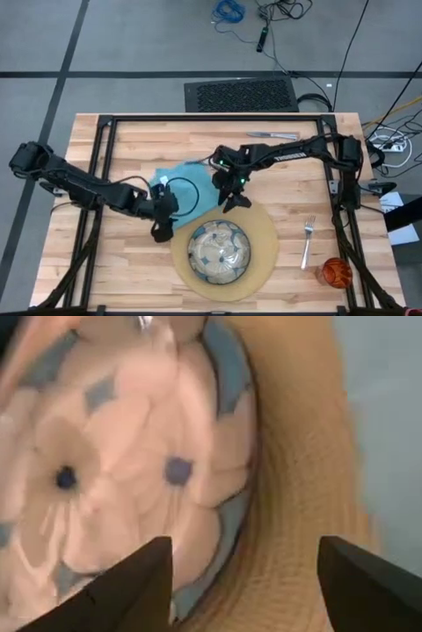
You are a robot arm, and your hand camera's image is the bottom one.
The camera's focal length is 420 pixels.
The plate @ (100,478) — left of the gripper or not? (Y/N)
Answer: Y.
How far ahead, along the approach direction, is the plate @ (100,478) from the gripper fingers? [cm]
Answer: 12.3
